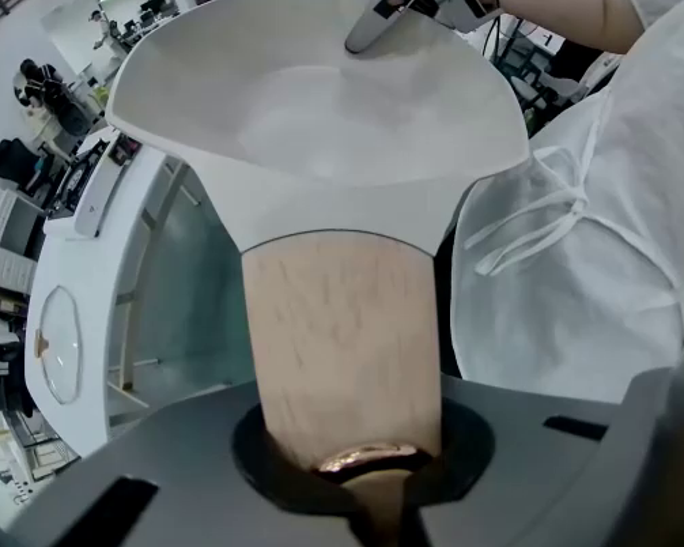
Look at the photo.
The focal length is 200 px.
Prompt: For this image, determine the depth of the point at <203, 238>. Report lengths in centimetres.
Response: Looks like 108.8 cm.

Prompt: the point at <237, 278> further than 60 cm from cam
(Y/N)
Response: Y

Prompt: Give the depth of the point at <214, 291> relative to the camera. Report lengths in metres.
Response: Maybe 1.012 m.

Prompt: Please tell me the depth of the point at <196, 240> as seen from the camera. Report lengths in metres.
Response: The camera is 1.085 m from the point at <196, 240>.

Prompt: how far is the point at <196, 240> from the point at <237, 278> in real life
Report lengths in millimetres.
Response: Close to 390 mm.

